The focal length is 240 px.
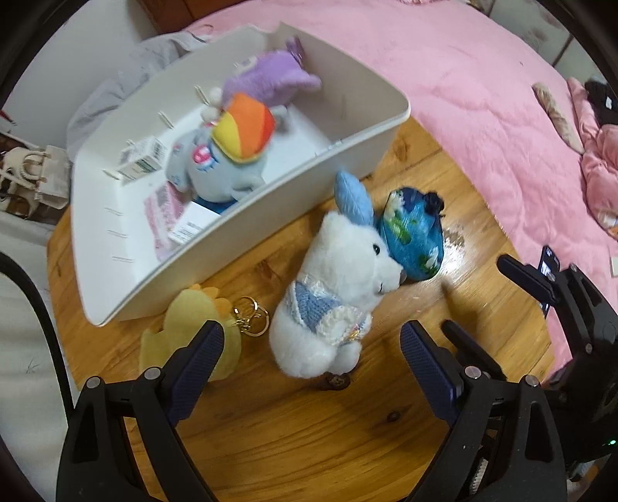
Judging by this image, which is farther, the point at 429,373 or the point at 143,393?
the point at 429,373

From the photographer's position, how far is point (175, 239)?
0.17 meters

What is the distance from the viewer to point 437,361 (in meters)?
0.08

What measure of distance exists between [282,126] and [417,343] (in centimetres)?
23.2

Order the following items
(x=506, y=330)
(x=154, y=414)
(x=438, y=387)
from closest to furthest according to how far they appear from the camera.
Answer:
(x=154, y=414)
(x=438, y=387)
(x=506, y=330)

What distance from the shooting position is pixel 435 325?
0.17m

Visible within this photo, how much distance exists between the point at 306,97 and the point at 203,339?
24.2 cm

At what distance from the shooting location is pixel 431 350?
8.3 centimetres

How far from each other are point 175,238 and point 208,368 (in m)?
0.12

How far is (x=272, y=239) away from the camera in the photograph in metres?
0.20

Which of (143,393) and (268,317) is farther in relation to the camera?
(268,317)

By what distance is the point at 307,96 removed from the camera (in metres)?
0.21

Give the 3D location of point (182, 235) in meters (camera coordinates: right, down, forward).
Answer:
(-0.098, -0.016, 0.164)

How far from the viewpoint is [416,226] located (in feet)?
0.49

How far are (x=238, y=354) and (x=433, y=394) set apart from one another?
5.76 inches

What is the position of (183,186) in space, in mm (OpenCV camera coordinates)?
(-115, -64, 189)

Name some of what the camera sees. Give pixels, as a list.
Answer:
- orange-and-yellow mane (245, 128)
- white bin (240, 232)
- small carton (141, 164)
- purple plush (270, 83)
- gold key ring (251, 321)
- yellow plush (193, 332)

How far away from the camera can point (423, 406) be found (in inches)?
6.21
